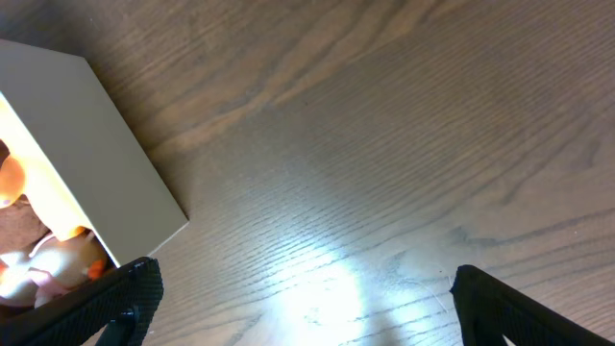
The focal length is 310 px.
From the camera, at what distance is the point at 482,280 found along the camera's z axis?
0.08 m

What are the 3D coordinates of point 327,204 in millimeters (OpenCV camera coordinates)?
(21, 31, 298)

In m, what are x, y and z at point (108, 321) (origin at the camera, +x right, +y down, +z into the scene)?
(-0.046, 0.035, 0.072)

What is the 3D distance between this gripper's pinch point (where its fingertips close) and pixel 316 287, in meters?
0.23

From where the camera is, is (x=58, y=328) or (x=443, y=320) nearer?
(x=58, y=328)

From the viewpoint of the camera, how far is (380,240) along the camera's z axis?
30.1cm

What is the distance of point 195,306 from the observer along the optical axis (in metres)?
0.33

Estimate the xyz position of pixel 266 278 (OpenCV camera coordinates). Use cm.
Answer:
(-3.9, 10.8, 31.6)

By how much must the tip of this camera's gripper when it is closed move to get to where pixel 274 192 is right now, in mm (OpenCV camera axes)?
(-29, -15, 205)

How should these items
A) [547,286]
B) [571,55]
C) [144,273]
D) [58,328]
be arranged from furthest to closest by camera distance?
[547,286]
[571,55]
[144,273]
[58,328]

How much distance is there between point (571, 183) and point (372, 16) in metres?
0.23

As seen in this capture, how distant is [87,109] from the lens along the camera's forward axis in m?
0.25

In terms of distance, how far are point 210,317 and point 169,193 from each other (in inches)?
5.51

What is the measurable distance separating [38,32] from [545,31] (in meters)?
0.45

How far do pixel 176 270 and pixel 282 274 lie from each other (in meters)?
0.11

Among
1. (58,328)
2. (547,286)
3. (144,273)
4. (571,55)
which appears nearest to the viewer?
(58,328)

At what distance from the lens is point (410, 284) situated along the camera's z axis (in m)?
0.31

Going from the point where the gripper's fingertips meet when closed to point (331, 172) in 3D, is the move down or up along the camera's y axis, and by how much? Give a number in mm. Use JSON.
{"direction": "up", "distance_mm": 34}

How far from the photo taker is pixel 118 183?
0.801 feet

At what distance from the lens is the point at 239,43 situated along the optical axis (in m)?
0.28

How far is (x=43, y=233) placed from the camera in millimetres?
279

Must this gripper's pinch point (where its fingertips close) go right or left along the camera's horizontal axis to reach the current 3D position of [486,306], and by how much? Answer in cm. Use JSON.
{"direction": "right", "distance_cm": 4.7}

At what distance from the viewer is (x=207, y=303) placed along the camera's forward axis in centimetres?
32.7

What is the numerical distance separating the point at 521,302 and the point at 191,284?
1.037 feet

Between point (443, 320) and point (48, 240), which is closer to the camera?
point (48, 240)

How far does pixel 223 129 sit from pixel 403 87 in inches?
6.58

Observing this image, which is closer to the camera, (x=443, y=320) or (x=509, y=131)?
(x=509, y=131)
